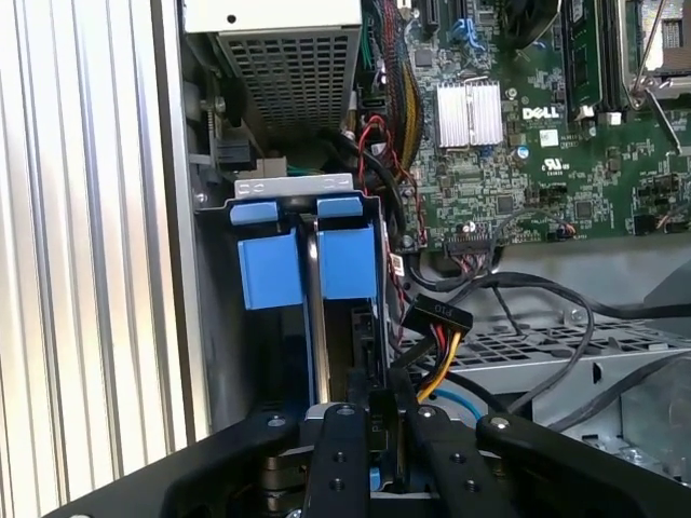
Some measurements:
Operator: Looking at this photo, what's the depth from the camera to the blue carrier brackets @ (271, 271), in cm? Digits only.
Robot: 16.1
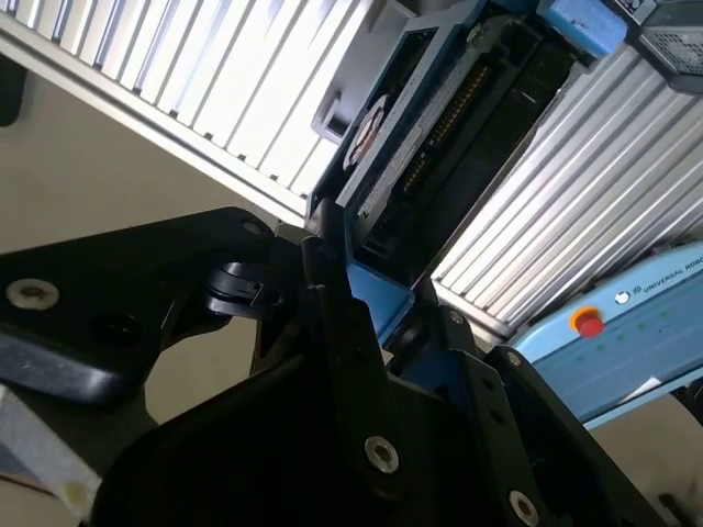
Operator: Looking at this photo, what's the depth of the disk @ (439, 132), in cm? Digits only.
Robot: 12.6
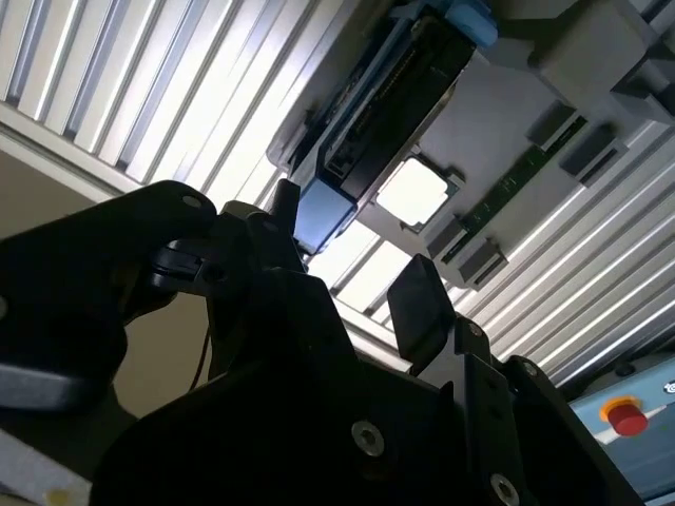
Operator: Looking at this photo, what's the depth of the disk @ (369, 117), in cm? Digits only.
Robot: 15.0
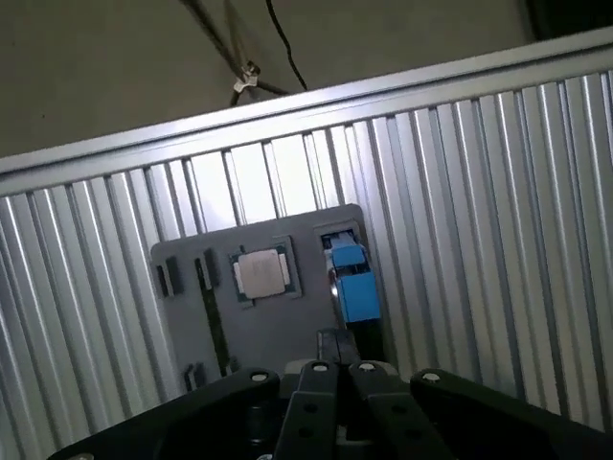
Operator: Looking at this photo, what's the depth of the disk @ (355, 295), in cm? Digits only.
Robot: 20.9
